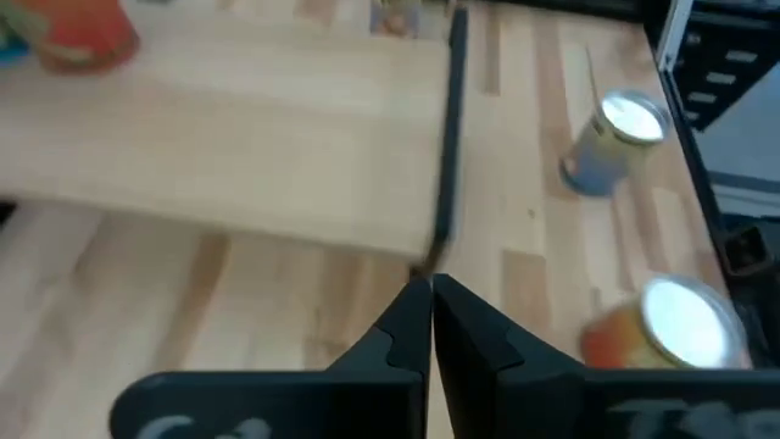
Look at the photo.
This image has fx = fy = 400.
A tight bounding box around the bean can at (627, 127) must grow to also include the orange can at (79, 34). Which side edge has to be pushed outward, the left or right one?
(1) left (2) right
(1)
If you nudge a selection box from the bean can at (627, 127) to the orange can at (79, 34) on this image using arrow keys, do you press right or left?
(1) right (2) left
(2)
